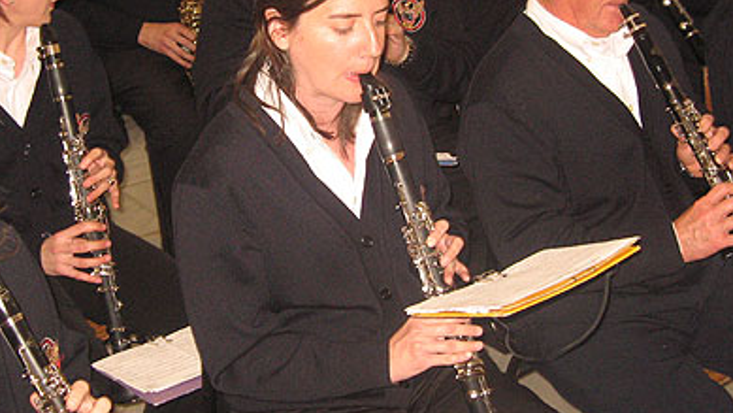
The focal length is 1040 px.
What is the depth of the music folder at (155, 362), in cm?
243.0
